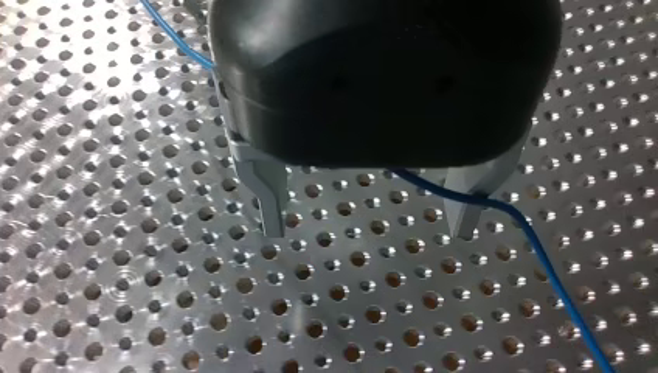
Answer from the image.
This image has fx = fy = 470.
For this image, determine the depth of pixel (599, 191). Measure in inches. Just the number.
9.9
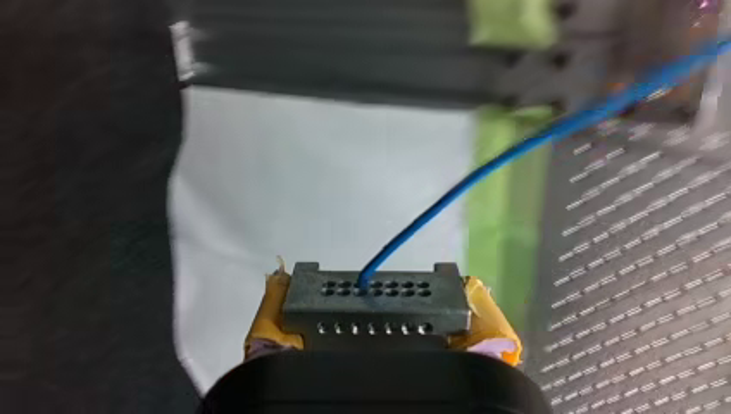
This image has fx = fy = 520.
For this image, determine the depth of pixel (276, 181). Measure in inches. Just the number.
18.9
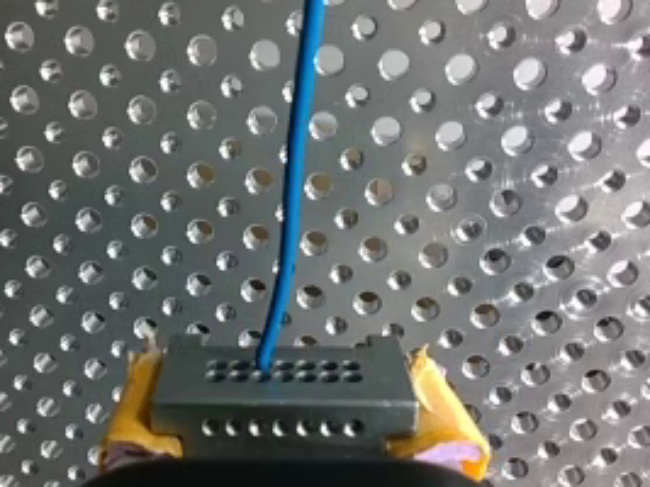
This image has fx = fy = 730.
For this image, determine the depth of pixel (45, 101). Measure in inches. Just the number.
9.5
